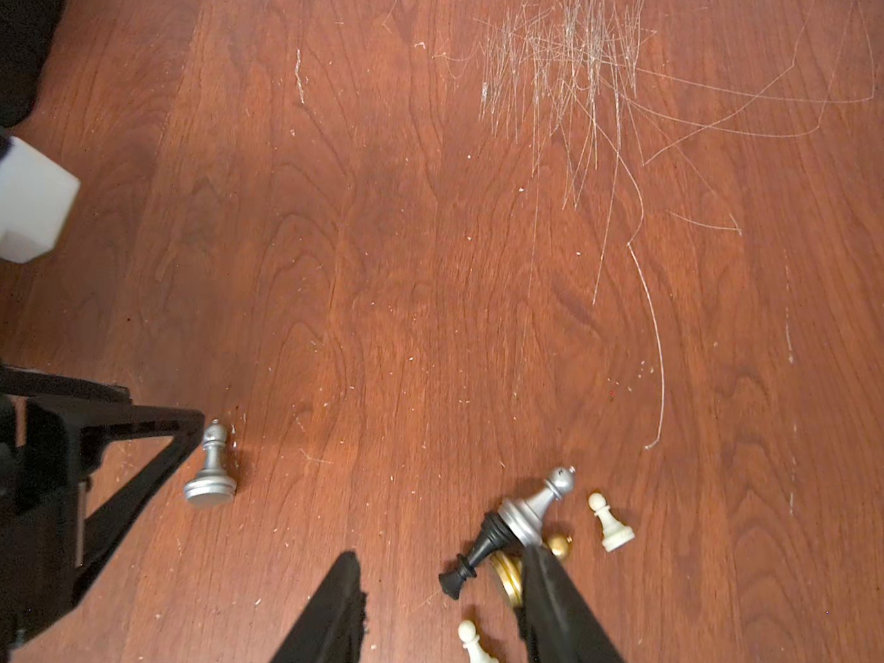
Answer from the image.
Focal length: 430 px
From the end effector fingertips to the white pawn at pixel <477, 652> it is 14cm.
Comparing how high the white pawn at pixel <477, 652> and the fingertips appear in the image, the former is lower.
